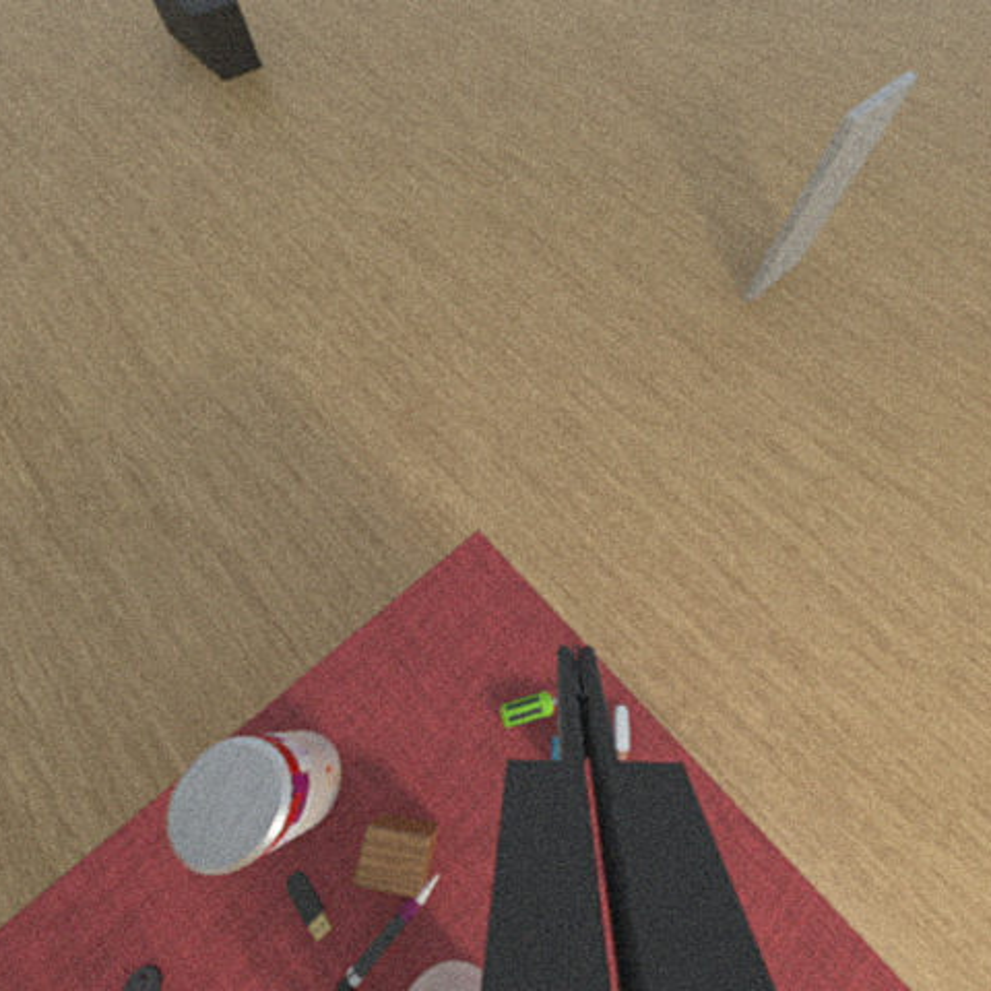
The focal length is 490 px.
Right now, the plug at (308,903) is fifteen inches from the gripper tips.
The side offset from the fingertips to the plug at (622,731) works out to two inches to the right.
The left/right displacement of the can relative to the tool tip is eight inches to the left.
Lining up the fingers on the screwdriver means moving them one inch to the left and seven inches down.
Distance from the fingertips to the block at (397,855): twelve inches.
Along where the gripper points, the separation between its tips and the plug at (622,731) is ten inches.
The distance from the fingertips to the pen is fourteen inches.
